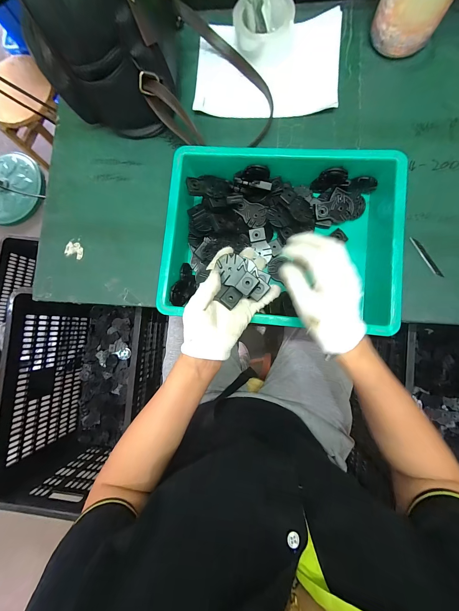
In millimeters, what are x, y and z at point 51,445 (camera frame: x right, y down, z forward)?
(-553, 435, 761)

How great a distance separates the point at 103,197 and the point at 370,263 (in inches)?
19.68

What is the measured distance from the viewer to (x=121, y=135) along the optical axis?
477mm

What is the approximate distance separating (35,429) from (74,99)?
2.687ft

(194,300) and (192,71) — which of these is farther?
(192,71)

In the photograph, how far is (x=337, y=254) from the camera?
28.6 centimetres

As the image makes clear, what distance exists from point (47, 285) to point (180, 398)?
1.144 feet

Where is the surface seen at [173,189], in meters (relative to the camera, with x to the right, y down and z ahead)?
(-0.086, -0.178, 0.377)

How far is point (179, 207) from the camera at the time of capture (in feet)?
1.261

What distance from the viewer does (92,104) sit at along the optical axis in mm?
416

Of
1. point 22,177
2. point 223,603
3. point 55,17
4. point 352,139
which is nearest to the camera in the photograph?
point 223,603

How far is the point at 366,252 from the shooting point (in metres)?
0.414

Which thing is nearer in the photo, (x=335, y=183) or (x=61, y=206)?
(x=335, y=183)

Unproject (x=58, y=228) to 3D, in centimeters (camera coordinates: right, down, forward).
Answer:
(-32.1, -14.5, 46.2)

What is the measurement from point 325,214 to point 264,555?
42.9 cm

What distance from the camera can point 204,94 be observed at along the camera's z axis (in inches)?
18.36

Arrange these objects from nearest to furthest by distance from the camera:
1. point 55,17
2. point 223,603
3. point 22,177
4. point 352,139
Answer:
point 223,603
point 55,17
point 352,139
point 22,177

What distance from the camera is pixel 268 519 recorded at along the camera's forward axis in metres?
0.205

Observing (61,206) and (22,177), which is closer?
(61,206)

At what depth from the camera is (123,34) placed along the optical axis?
1.088 feet

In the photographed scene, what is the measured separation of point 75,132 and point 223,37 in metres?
0.328

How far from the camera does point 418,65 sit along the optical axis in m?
0.432

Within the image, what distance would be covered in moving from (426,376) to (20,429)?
1163 millimetres
